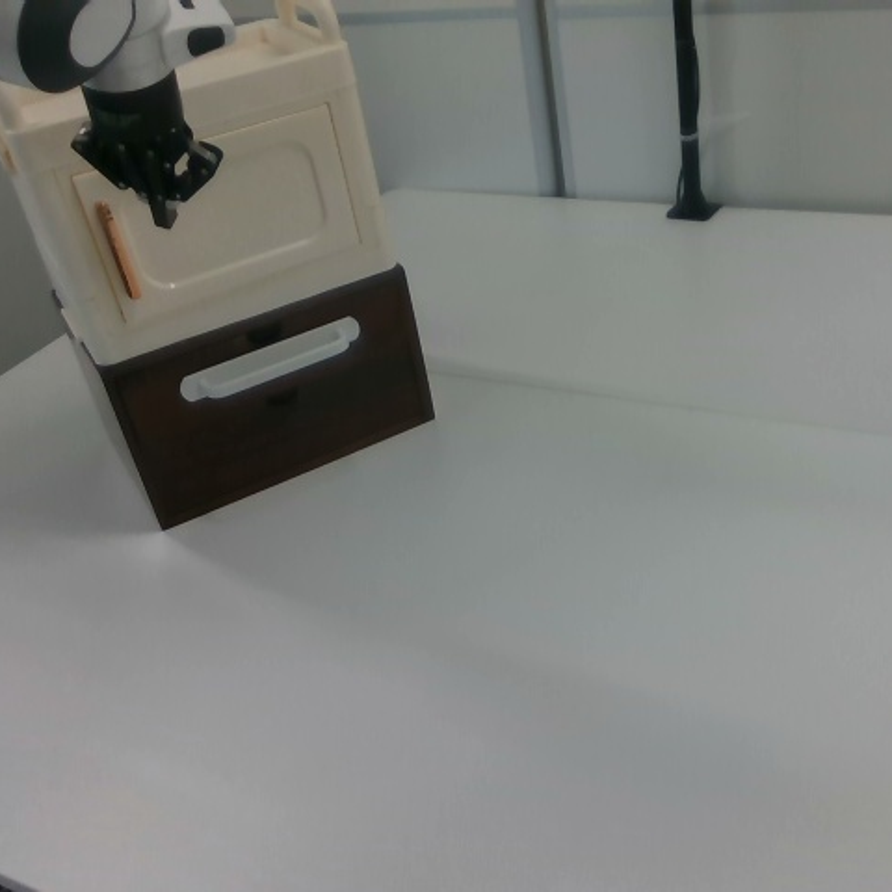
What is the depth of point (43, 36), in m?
0.736
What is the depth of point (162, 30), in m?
0.865
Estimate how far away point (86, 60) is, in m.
0.771
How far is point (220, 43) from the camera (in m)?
0.908
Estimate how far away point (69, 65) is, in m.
0.761
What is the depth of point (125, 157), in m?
0.967
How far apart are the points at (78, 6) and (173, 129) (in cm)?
19.9
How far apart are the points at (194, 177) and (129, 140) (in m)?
0.070
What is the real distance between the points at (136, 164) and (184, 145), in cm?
5.3
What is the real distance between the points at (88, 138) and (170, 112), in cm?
10.3
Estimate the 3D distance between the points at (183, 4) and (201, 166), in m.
0.134
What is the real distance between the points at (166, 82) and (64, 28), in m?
0.167
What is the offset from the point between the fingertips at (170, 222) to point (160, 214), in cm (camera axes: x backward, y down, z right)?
2.0, -0.3, -0.2
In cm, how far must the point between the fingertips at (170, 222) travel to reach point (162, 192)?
5.3
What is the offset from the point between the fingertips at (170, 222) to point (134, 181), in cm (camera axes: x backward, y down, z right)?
6.0, -2.4, -1.2
